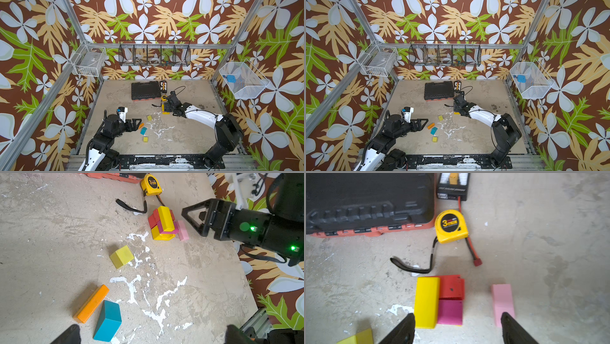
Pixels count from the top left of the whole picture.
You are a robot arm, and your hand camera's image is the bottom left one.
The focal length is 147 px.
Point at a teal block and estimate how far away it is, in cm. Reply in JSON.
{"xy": [107, 320], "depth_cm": 22.9}
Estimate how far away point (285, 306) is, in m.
0.634
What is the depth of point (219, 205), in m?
0.266
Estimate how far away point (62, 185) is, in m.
0.283
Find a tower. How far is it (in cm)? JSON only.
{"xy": [162, 224], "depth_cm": 35.4}
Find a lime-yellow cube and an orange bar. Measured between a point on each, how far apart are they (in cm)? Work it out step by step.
Lime-yellow cube: pixel (122, 256), depth ≈ 28.0 cm
Orange bar: pixel (92, 304), depth ≈ 22.2 cm
Offset across the image ≈ 7.4 cm
Depth offset = 28.0 − 22.2 = 5.8 cm
Distance = √(offset across the image² + depth offset²) = √(7.4² + 5.8²) = 9.4 cm
